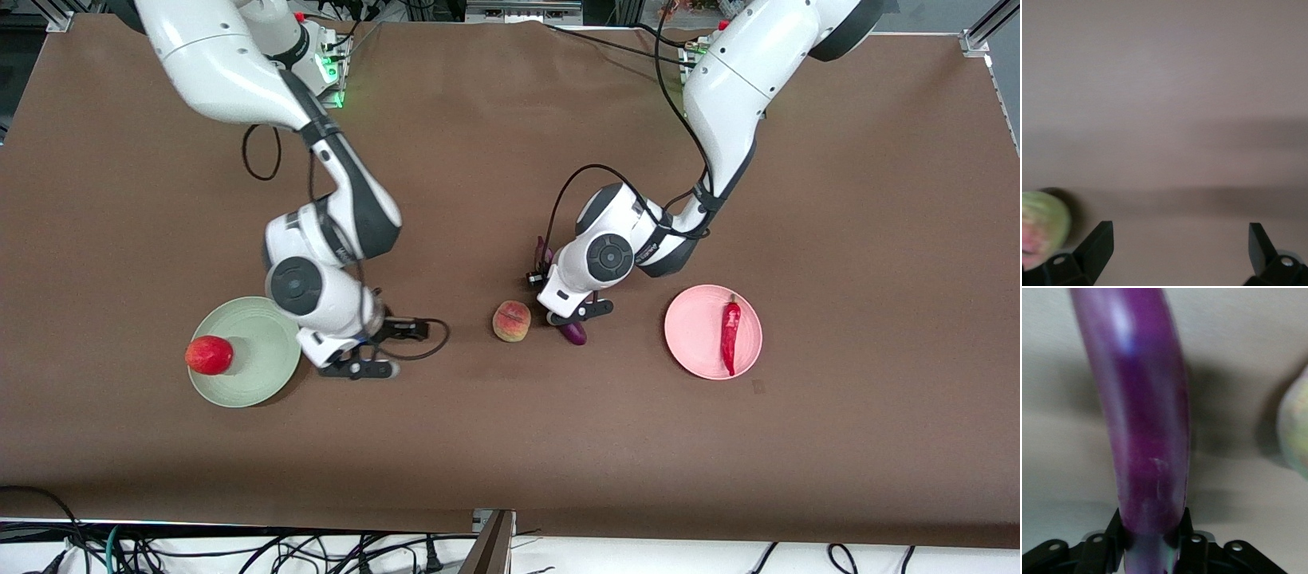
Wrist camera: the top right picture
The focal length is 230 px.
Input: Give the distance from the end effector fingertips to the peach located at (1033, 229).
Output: 16.6 cm
